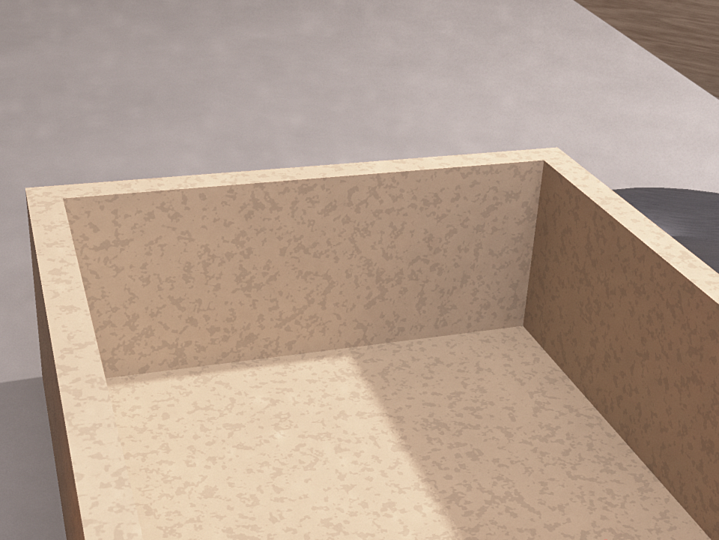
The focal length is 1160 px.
<question>Can you tell how far the spot at 505,228 is from the camera?
a: 18.1 centimeters b: 44.6 centimeters c: 28.4 centimeters d: 11.5 centimeters</question>
<answer>b</answer>
<question>How far back from the lens is the spot at 707,269?
a: 36.0 centimeters b: 78.9 centimeters</question>
<answer>a</answer>
<question>How far into the scene is the spot at 143,223, counting from the camera?
a: 66.7 centimeters b: 39.8 centimeters c: 111.7 centimeters</question>
<answer>b</answer>
<question>Which is the closer of the two, the spot at 189,352 or the spot at 588,526?
a: the spot at 189,352 b: the spot at 588,526</question>
<answer>b</answer>
<question>Kindly provide the distance between the spot at 189,352 and the spot at 588,526.
a: 22.3 centimeters b: 15.8 centimeters c: 11.1 centimeters d: 31.7 centimeters</question>
<answer>b</answer>
<question>delta depth the spot at 475,358 vs the spot at 52,426?
a: 15.7 centimeters b: 7.4 centimeters c: 3.5 centimeters</question>
<answer>b</answer>
<question>Distance from the spot at 52,426 to the spot at 505,228?
a: 8.7 centimeters b: 4.1 centimeters c: 18.4 centimeters</question>
<answer>c</answer>
<question>What's the as-the-crow-flies distance from the spot at 475,358 to the spot at 707,269?
a: 44.9 centimeters b: 5.6 centimeters c: 11.2 centimeters d: 22.4 centimeters</question>
<answer>c</answer>
